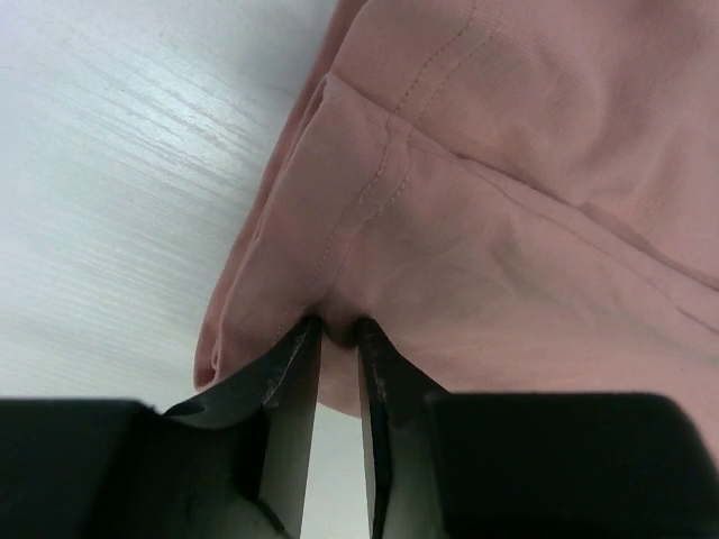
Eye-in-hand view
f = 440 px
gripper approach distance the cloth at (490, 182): 0.6 in.
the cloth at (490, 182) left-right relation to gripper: Right.
